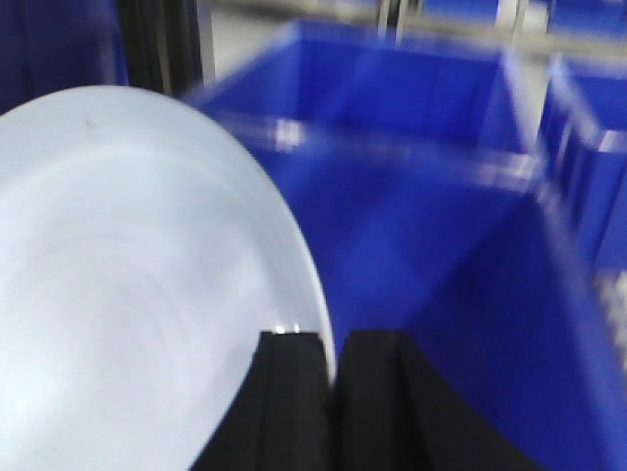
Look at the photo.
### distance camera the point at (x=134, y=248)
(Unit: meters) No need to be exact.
0.16 m.

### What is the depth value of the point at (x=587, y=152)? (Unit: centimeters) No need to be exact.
62 cm.

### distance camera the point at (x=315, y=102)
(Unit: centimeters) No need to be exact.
89 cm.

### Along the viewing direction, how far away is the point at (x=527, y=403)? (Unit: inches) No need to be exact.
14 in.

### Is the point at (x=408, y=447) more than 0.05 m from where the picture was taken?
Yes.

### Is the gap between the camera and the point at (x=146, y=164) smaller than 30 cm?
Yes.

